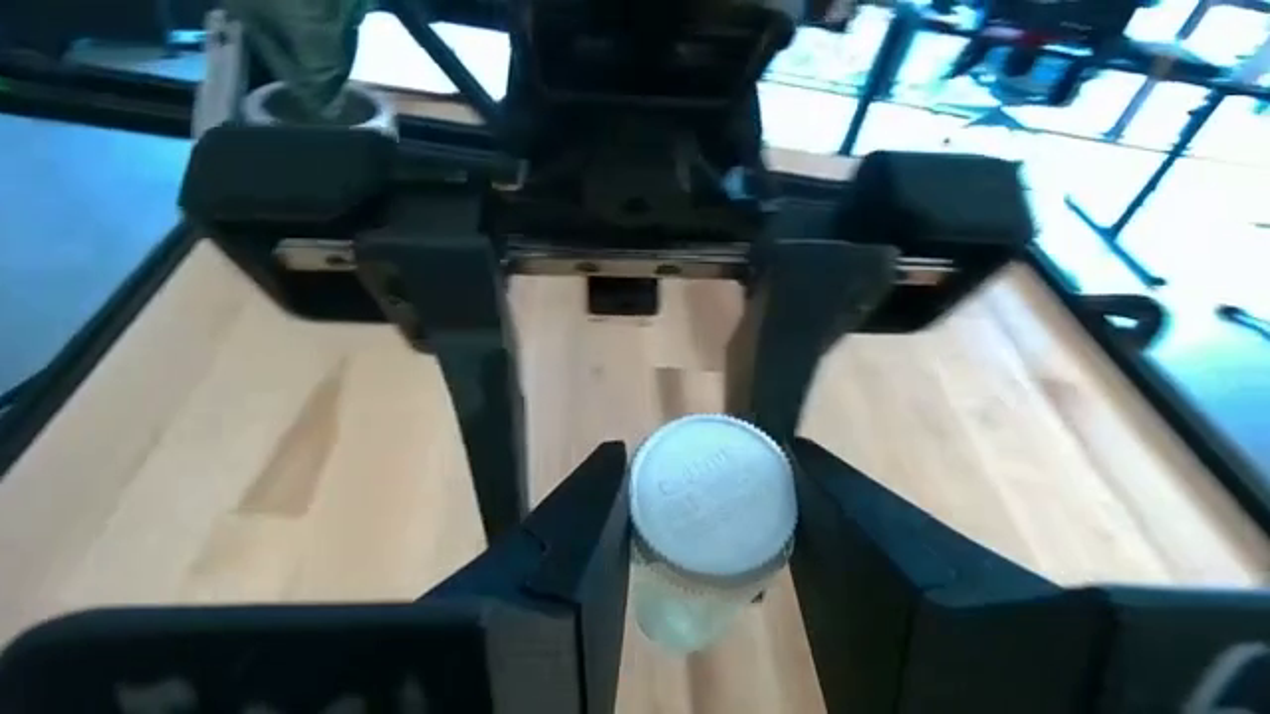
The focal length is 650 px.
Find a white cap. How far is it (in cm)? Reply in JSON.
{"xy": [711, 473], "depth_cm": 9.6}
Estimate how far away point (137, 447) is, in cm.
31.0
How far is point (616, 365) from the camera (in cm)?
42.1
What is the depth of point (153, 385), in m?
0.338
